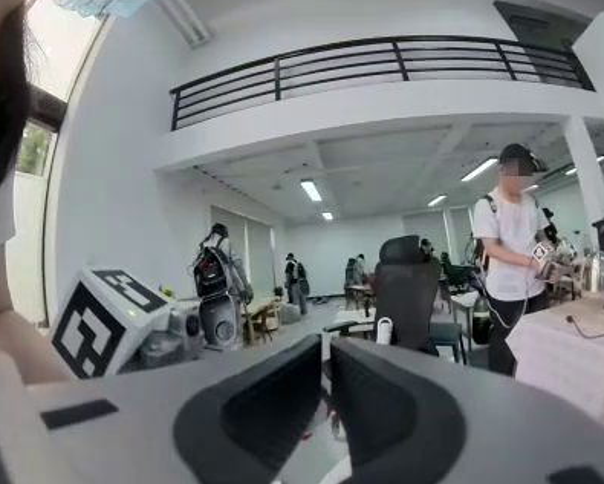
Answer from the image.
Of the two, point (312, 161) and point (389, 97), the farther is point (312, 161).
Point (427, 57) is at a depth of 6.8 ft.
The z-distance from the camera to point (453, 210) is 14.4 ft.
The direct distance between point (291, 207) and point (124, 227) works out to 11.8 ft.
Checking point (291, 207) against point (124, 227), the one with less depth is point (124, 227).
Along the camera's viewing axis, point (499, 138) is 8.2 ft out.
